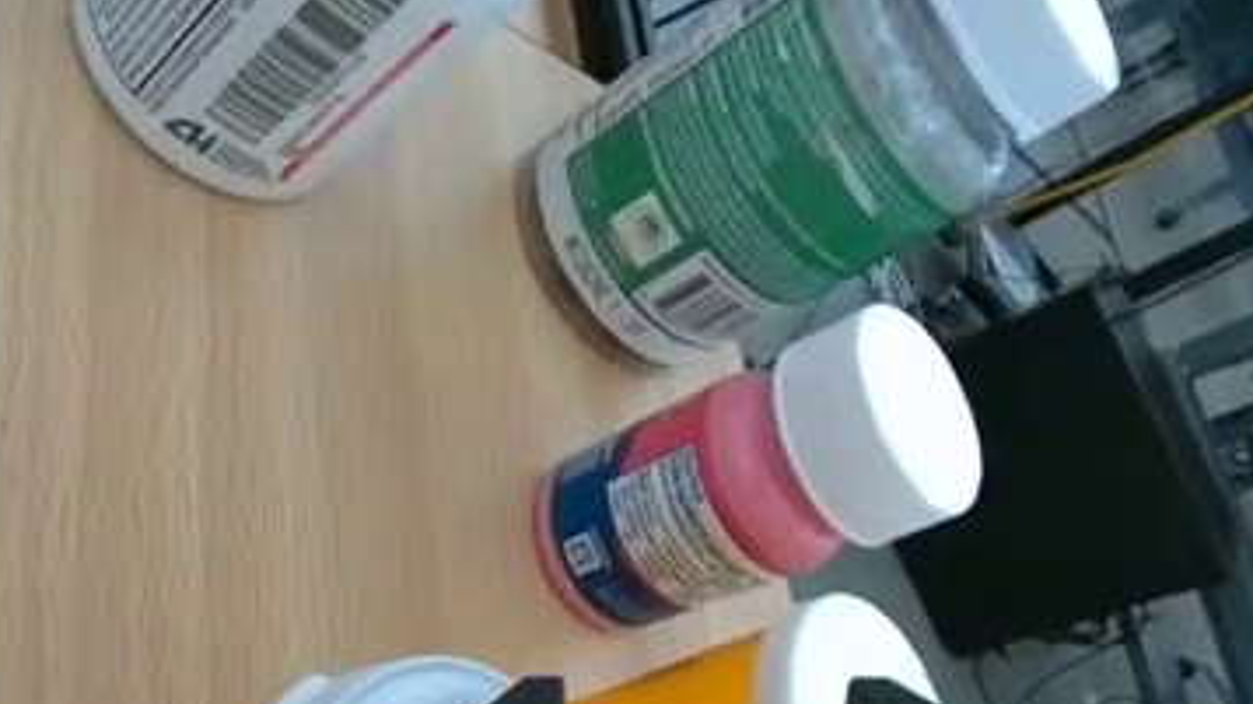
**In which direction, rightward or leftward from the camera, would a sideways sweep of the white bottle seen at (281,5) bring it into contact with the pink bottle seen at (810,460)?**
rightward

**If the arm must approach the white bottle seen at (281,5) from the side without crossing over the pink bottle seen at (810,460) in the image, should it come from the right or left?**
left

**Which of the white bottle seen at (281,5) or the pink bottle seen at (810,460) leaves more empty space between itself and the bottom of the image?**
the white bottle

